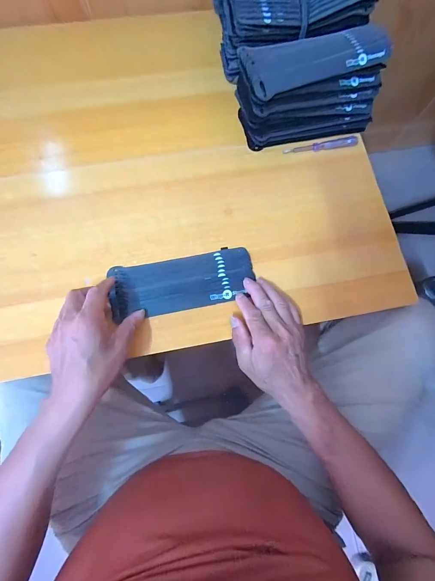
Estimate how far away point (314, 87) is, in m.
0.36
